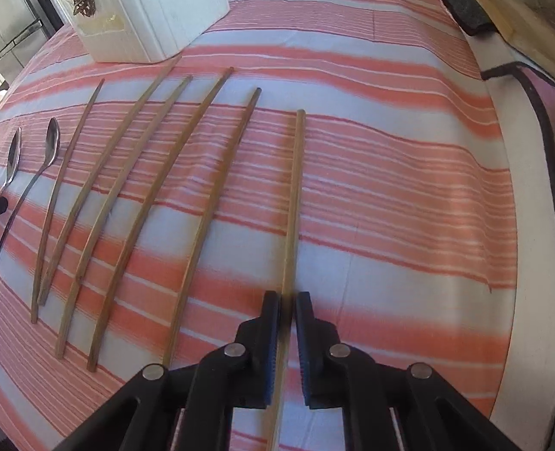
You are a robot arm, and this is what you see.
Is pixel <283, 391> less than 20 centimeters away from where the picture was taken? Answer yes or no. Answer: yes
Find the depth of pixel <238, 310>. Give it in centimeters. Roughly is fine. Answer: 12 centimeters
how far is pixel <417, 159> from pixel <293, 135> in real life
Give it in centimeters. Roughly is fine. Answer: 8 centimeters
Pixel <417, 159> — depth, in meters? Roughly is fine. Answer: 0.14 meters
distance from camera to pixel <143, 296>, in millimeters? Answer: 130 millimeters
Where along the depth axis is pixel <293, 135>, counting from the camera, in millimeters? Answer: 154 millimeters
